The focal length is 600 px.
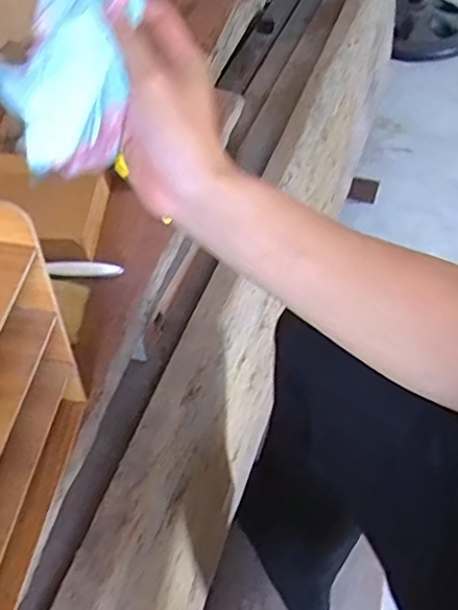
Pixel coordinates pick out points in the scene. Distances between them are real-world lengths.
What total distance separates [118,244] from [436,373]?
0.327m

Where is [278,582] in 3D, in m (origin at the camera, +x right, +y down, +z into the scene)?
(0.063, 0.358, 0.786)

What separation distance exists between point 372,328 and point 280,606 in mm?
562

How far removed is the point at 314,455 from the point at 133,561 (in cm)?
17.6

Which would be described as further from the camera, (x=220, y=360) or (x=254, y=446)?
(x=254, y=446)

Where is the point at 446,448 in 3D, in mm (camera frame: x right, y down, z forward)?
(157, 104, 440)

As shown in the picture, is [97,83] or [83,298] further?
[83,298]

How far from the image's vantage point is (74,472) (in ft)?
1.548

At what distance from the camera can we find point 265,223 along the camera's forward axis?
374mm

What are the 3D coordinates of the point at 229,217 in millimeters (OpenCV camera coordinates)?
(0, -55, 376)

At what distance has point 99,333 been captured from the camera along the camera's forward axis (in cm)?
54.6

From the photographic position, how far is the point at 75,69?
35.0cm

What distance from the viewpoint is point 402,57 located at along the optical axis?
5.214ft

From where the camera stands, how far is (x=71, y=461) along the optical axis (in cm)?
47.5

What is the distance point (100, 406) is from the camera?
20.19 inches

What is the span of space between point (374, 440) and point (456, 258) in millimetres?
900

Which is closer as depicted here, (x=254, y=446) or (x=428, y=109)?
(x=254, y=446)

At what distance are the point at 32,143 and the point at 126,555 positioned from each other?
335mm

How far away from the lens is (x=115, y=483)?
0.517m

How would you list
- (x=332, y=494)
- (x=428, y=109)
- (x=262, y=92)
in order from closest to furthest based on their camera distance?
(x=332, y=494) < (x=262, y=92) < (x=428, y=109)

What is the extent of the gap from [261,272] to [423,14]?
4.984ft

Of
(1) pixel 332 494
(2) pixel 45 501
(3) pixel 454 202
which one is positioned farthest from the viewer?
(3) pixel 454 202

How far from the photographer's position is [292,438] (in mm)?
533
